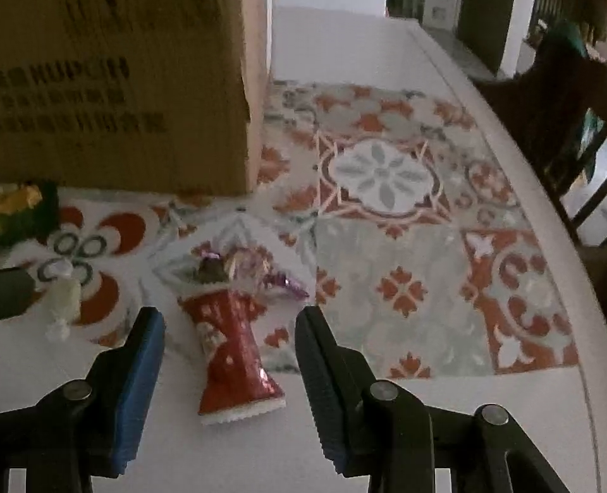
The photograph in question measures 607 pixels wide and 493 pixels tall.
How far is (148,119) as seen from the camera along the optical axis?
0.189 m

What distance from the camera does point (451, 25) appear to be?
288.8 cm

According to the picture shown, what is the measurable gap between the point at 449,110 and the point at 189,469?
1.145ft

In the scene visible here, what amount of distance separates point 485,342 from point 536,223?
113mm

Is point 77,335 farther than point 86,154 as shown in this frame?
No

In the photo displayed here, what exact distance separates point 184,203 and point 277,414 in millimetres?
140

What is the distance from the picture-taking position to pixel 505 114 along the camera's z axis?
504mm

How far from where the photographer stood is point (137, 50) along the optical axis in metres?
0.158

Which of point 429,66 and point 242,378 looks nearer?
point 242,378

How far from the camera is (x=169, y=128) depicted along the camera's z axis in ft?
0.636

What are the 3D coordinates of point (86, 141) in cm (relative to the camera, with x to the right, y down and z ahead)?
(-12.8, -6.2, 20.0)

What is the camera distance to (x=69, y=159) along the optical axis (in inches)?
8.30

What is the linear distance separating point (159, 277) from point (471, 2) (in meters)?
3.380

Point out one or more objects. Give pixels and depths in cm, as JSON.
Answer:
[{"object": "red snack packet", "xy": [231, 346], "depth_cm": 15.0}, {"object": "purple foil candy", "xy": [243, 267], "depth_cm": 18.2}]

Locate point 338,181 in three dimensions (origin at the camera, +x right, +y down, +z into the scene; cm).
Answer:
(2.4, -4.2, 25.4)

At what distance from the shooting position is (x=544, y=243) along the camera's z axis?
0.750ft

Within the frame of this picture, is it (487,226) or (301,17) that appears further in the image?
(301,17)

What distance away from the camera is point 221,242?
0.212 metres
